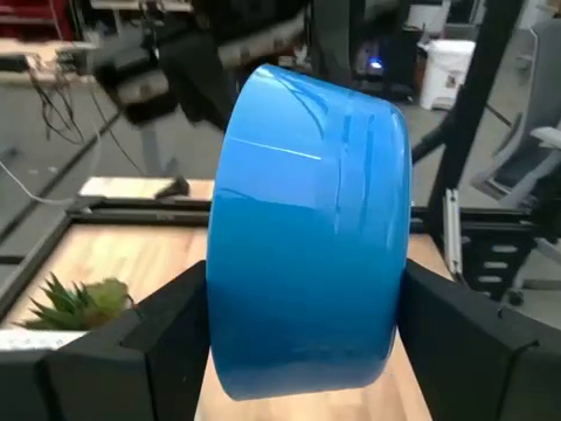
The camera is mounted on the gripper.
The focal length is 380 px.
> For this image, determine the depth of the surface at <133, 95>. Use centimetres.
20.6 cm
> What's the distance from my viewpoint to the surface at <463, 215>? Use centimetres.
80.3 cm
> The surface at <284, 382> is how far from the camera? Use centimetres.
10.2 cm
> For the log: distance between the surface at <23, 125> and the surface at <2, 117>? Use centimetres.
34.2 cm
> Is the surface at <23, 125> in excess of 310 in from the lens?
Nope
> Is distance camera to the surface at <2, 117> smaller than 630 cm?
Yep
